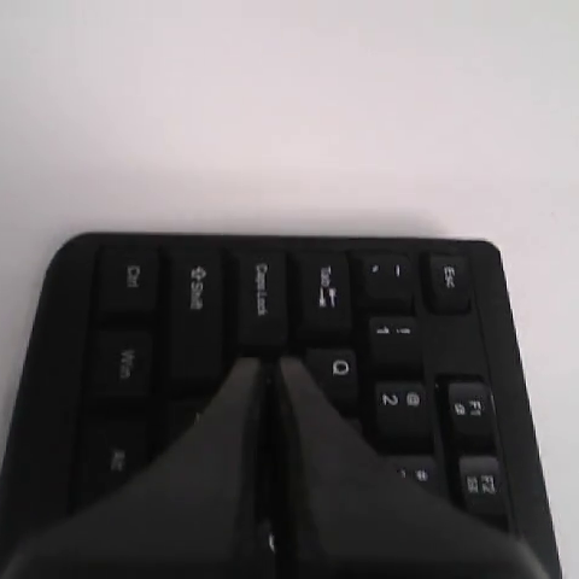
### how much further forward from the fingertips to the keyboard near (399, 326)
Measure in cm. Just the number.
5.3

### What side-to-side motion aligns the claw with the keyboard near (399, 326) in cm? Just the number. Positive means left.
-3.9

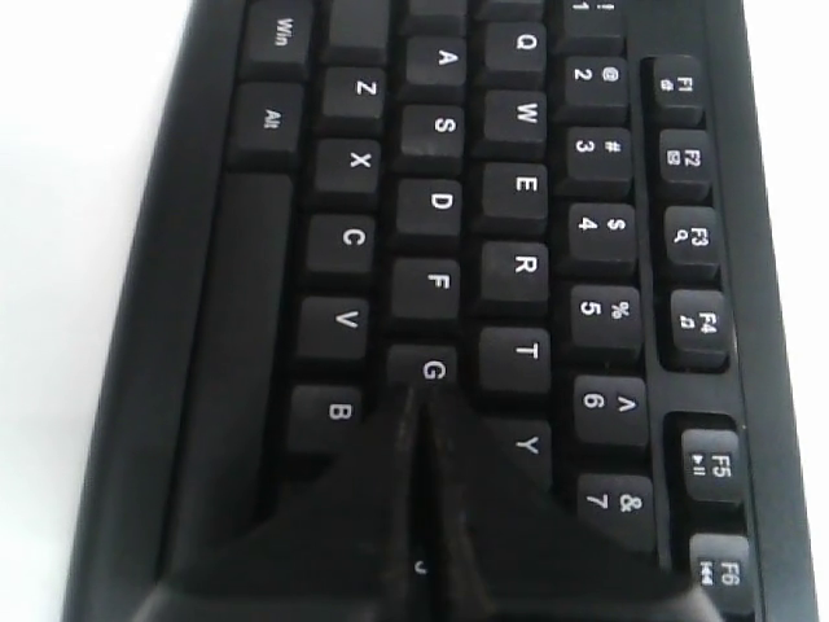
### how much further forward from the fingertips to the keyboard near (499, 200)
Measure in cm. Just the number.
3.8

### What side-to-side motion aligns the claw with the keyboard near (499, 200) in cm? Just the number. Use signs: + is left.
-1.8

